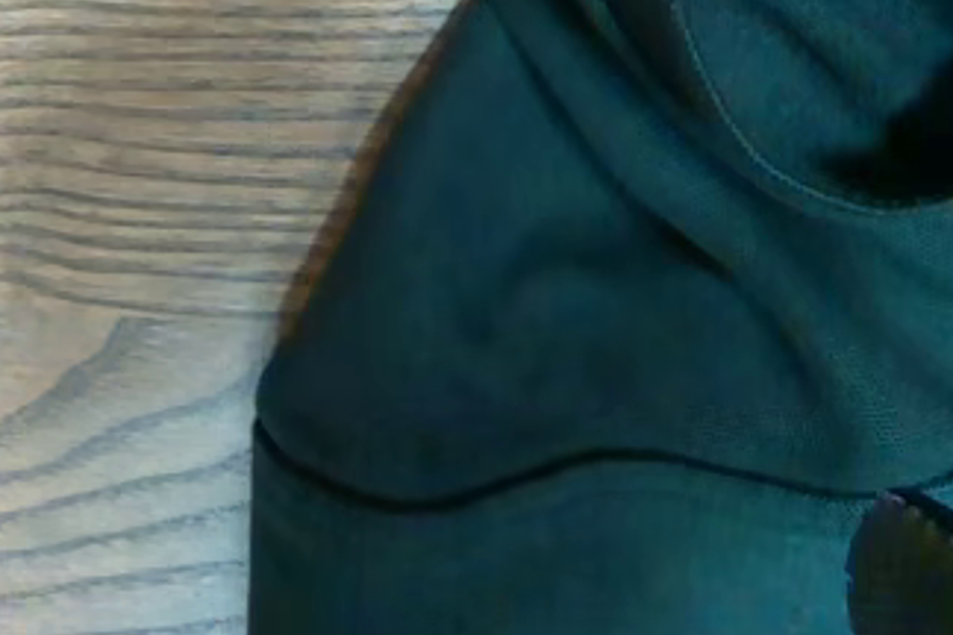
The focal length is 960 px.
From the wrist cam's point of view, where is the black fabric @ <851, 221> relative to the gripper's aim, horizontally and vertically? Answer: right by 6.6 centimeters, up by 0.6 centimeters
How far ahead, along the approach direction, is the black fabric @ <851, 221> from the gripper fingers? Answer: approximately 5.3 centimeters
